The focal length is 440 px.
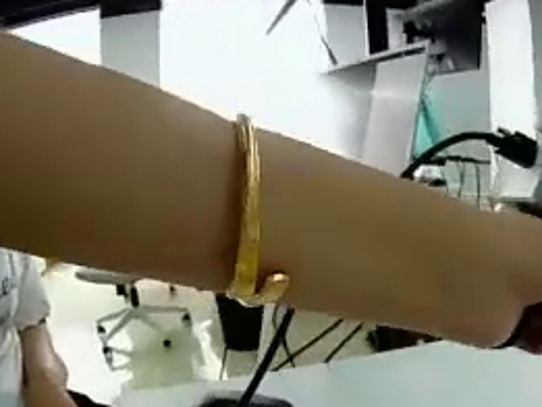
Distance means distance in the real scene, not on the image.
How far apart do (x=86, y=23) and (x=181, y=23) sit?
3.624ft

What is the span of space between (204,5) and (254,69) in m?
0.97

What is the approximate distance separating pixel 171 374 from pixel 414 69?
6.188 feet

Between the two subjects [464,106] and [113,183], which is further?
[464,106]

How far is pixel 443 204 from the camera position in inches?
5.42

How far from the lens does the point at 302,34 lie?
457.8cm

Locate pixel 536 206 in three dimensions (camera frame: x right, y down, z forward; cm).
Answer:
(11.4, -0.4, 16.6)

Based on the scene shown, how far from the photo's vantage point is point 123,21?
4423mm

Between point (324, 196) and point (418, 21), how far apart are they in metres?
1.90

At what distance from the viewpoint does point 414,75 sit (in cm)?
52.2

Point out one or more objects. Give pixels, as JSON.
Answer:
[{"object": "gold bracelet", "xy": [246, 210]}]

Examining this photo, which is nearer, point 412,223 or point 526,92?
point 412,223

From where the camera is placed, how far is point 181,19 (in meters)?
4.49

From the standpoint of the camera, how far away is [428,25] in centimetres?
169.4

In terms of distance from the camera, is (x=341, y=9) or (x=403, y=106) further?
(x=341, y=9)

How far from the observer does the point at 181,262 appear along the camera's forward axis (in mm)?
133

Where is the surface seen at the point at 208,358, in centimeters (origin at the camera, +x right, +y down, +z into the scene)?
(-32.7, 77.2, 210.9)

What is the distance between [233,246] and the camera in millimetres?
131
